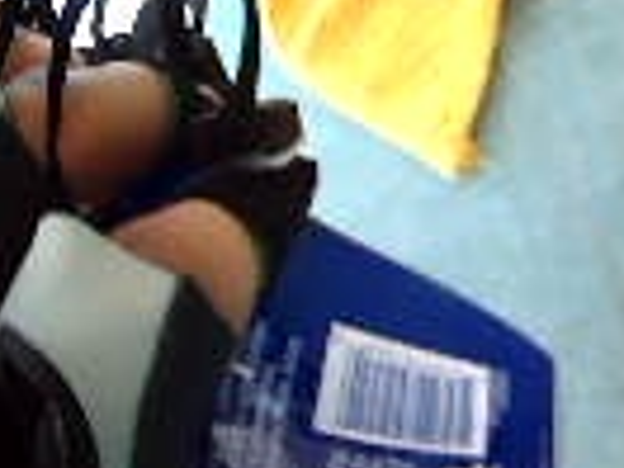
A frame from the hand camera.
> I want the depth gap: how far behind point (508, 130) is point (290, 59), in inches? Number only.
4.5
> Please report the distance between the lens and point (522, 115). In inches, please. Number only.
4.4
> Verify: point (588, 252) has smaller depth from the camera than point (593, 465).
yep
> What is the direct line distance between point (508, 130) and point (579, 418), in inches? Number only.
4.9
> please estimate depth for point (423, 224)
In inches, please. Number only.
6.6
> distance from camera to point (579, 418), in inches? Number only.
5.0
